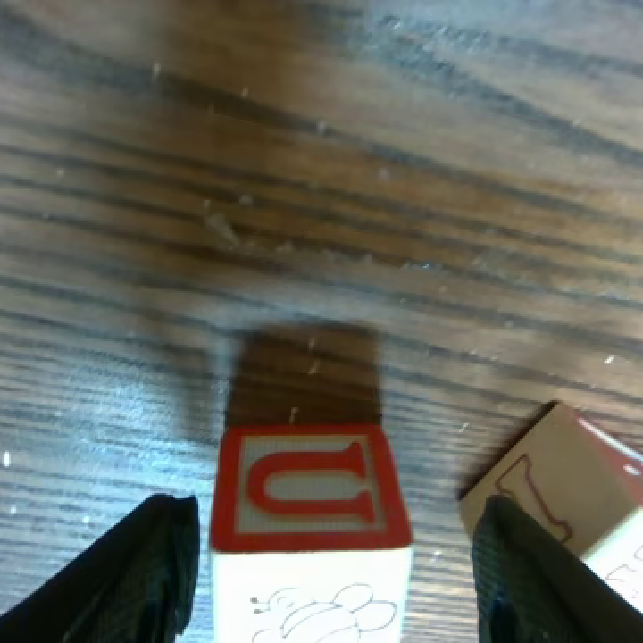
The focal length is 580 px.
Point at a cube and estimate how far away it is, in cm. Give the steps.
Position in the image: (311, 542)
Edge pixels: (211, 534), (409, 534)
Apparent span = 409 − 211 = 198 px
Actual span ≈ 2.9 cm
Depth = focal length × actual span / apparent span = 580 × 2.9 / 198 = 8.5 cm
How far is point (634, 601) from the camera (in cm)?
9.2
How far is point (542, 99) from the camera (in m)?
0.086
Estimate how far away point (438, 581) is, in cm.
13.1
